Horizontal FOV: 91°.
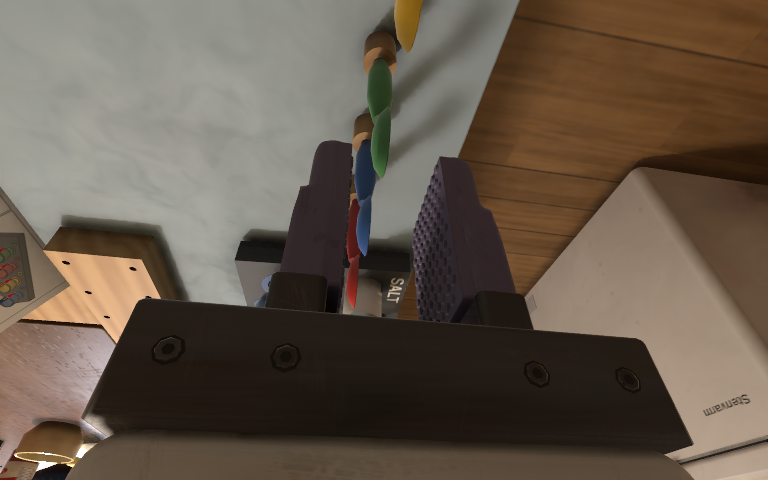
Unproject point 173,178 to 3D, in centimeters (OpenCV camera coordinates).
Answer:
(-15.6, -4.6, 28.3)

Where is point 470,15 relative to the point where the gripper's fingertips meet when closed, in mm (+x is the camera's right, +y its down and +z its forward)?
(45, -102, 70)

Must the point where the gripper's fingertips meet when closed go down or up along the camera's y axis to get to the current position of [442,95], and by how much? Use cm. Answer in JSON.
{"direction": "up", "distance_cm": 7.3}

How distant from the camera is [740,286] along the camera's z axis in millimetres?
898

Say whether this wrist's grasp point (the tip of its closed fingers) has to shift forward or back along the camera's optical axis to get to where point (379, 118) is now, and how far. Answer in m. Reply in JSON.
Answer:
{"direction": "forward", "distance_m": 0.020}

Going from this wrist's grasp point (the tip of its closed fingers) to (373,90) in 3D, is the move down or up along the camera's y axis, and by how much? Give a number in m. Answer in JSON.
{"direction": "up", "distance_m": 0.052}

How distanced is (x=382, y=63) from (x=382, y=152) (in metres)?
0.07

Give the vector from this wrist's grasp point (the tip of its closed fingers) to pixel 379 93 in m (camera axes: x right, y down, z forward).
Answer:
(-0.003, -0.049, 0.039)

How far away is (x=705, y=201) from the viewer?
3.650ft

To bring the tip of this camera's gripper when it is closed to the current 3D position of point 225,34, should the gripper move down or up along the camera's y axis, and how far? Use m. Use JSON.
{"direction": "up", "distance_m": 0.096}

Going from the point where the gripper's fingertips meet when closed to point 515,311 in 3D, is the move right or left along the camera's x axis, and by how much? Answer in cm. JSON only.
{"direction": "right", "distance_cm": 2.7}

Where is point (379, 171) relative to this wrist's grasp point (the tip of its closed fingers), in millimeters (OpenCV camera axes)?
(-2, -11, 16)

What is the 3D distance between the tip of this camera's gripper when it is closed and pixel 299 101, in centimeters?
13.8

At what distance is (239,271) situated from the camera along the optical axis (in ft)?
1.09

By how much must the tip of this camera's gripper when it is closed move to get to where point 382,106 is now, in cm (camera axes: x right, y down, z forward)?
(-0.1, -4.2, 3.4)

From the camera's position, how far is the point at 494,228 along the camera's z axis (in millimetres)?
100

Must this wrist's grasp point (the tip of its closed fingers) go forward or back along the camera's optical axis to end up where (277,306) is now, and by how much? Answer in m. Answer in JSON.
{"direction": "back", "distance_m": 0.058}

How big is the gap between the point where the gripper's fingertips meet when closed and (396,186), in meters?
0.16
